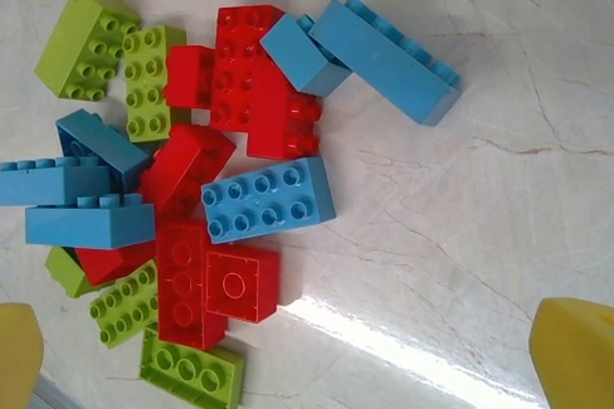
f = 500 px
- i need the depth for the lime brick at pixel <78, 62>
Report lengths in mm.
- 292 mm.
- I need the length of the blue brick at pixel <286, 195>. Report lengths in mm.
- 66 mm.
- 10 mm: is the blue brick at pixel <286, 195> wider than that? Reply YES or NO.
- YES.
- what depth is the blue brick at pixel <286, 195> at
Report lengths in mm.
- 236 mm.
